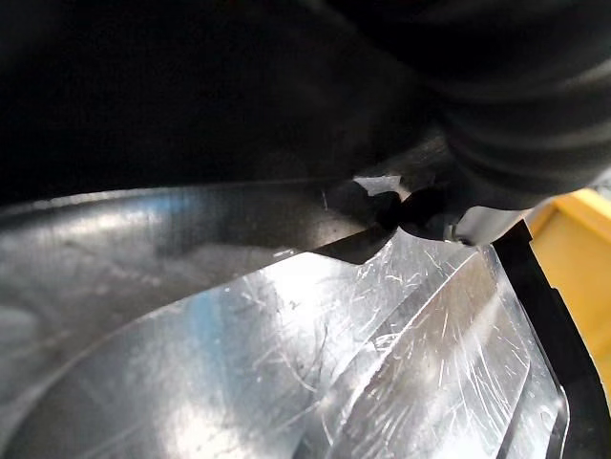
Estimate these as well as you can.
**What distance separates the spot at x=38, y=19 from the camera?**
Somewhere near 3.5 cm.

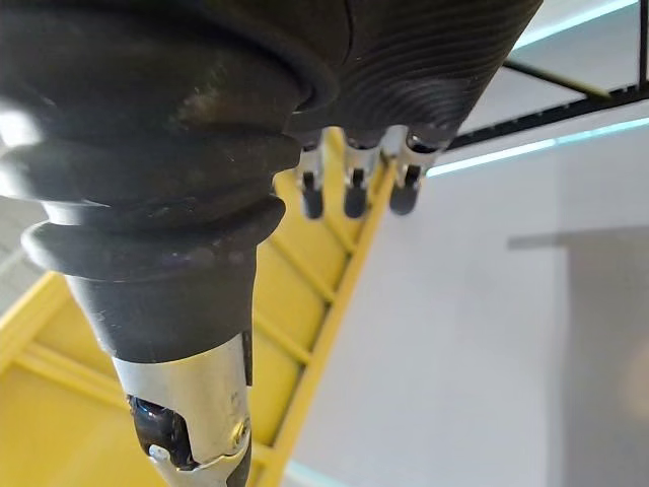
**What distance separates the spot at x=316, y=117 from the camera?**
Somewhere near 10.7 cm.

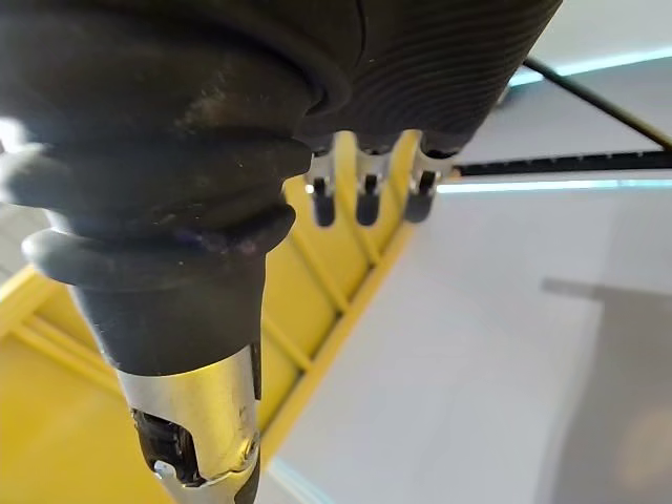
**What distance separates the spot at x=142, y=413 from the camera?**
Somewhere near 8.5 cm.

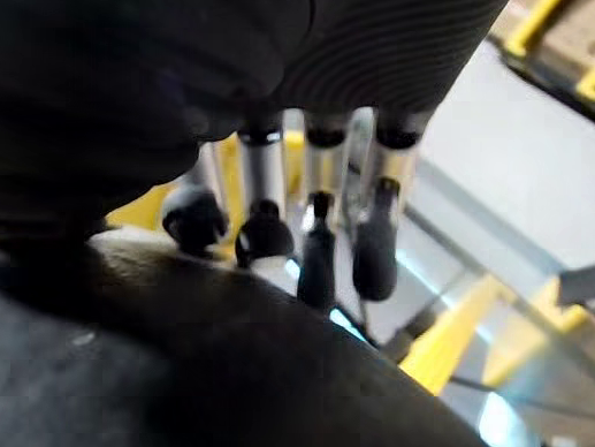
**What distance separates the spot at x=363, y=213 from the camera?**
Somewhere near 12.4 cm.

